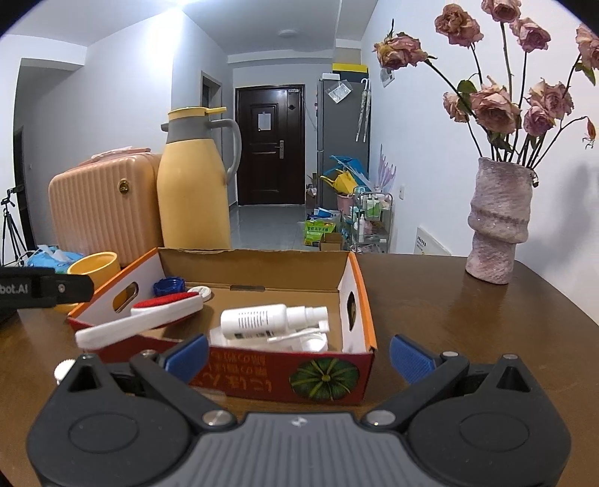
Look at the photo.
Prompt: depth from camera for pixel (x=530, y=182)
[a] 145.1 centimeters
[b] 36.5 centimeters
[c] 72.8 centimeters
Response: [b] 36.5 centimeters

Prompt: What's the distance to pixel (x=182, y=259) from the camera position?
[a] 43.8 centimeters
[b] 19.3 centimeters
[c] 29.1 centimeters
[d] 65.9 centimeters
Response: [a] 43.8 centimeters

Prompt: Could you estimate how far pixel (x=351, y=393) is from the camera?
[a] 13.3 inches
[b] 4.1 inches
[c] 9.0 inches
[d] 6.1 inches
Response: [c] 9.0 inches

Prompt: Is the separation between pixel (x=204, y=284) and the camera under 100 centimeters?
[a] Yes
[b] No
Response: [a] Yes

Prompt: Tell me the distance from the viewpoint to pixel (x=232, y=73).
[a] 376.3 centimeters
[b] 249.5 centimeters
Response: [a] 376.3 centimeters

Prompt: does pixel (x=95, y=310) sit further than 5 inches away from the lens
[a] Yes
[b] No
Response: [a] Yes

